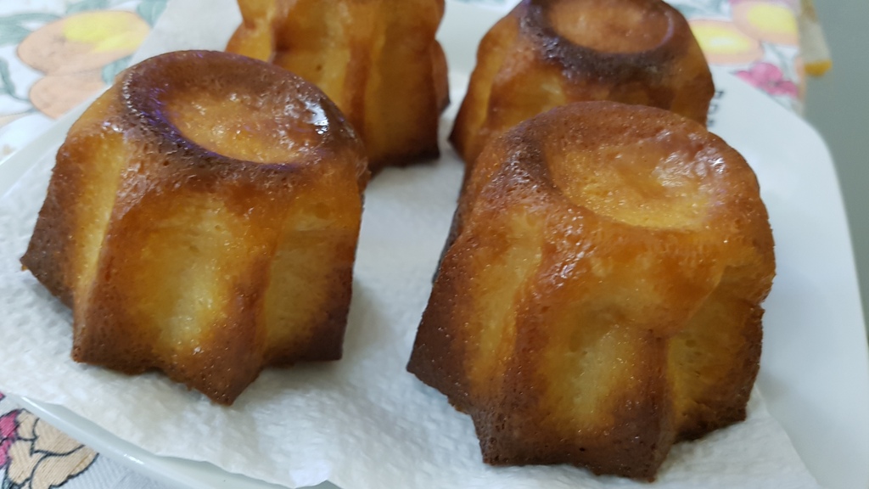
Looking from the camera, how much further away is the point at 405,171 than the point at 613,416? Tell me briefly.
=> Just about 0.070 m.
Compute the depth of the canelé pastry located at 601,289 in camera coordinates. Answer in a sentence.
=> I'd say 0.173 m.
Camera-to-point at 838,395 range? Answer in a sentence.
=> The depth is 0.194 m.
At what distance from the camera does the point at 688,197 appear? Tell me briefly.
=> 0.184 m.
